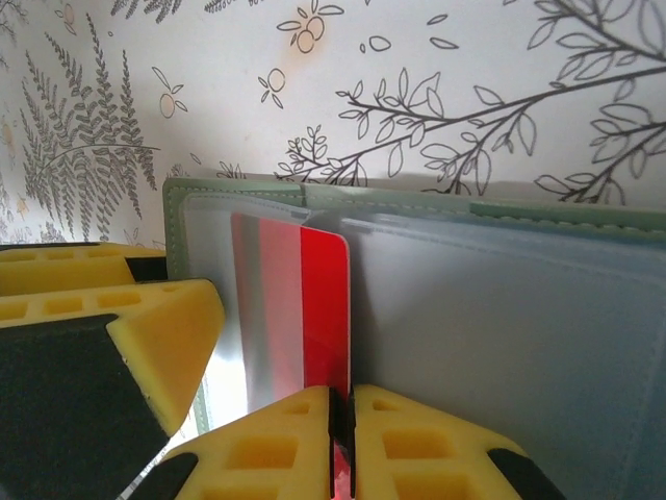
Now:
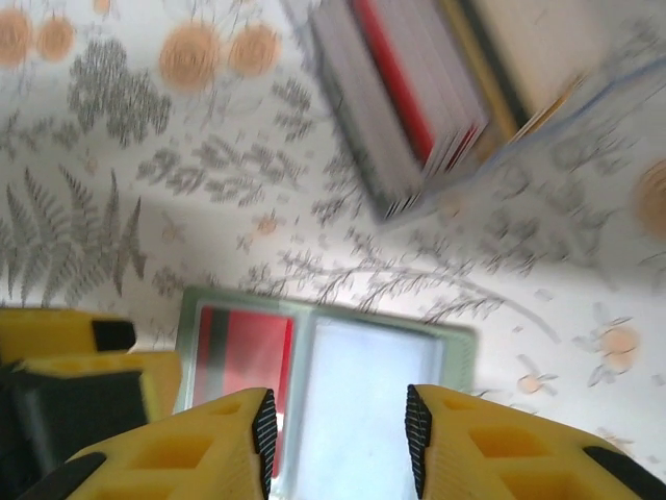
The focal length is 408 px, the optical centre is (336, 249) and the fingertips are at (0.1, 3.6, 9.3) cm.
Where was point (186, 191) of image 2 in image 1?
[170, 7]
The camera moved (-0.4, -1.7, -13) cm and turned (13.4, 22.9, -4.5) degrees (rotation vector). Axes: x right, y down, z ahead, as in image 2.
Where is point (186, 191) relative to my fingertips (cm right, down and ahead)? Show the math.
Same point in image 1: (170, 7)
Lens distortion: small
Without the rotation = (170, 7) rotated by (-13.4, -22.9, 4.5) degrees = (-10, 58)
Shift in x = -10 - 186 = -196 px
Pixels from centre = -10 - 336 = -346 px
Depth = (focal length · move right - pixels from centre · move ahead) / shift = (408 · (-0.4) - (-346) · (-13)) / (-196) = (-163.2 - 4498) / (-196) = -4661.2 / (-196) = 23.8 cm
Right of the camera = (x - centre x) · depth / focal length = (186 - 336) · 23.8 / 408 = -8.8 cm
Down from the camera = (y - centre y) · depth / focal length = (191 - 249) · 23.8 / 408 = -3.4 cm
From the fingertips = (right, down, depth) - fingertips = (-8.8, -3.4, 23.8) - (0.1, 3.6, 9.3) = (-8.9, -7.0, 14.5) cm
Between the fingers? no
